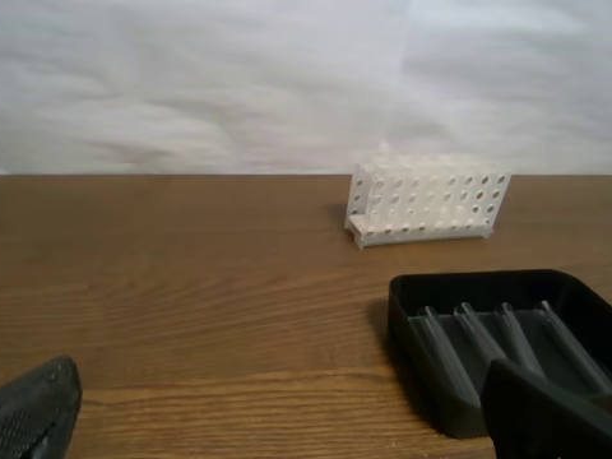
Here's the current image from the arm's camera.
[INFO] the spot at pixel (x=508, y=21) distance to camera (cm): 60
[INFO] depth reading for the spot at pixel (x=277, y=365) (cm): 32
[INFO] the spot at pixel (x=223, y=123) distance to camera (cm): 59
